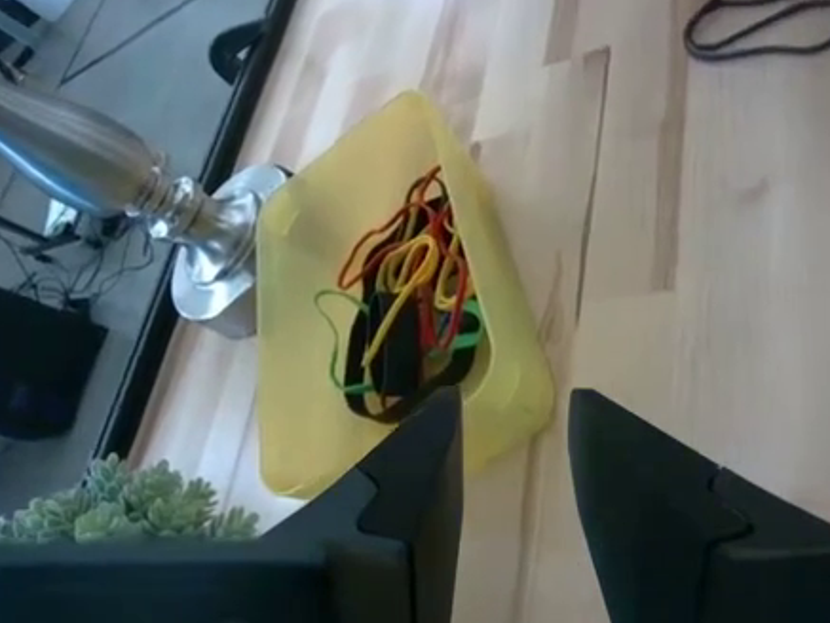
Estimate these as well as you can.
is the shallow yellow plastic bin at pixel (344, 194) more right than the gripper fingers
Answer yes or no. no
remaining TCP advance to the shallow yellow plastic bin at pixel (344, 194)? 273 millimeters
